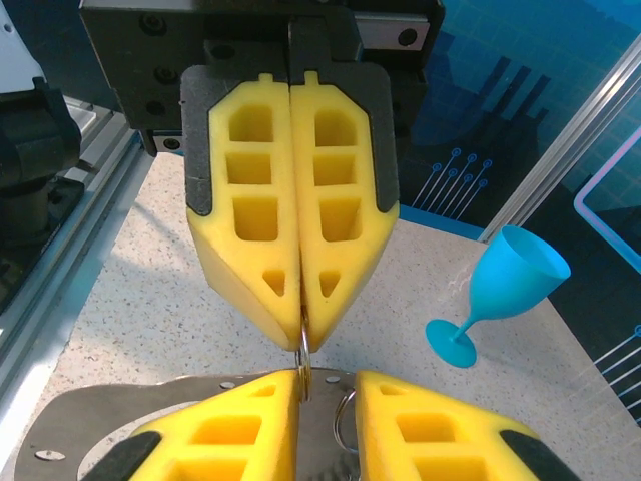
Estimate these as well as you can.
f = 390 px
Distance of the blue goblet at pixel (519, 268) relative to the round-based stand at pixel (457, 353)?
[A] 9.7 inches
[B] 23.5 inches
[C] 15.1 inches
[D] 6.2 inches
D
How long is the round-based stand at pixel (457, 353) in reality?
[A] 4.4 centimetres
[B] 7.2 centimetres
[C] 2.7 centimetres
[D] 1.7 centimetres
B
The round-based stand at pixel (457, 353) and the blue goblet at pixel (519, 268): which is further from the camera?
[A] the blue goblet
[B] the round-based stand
B
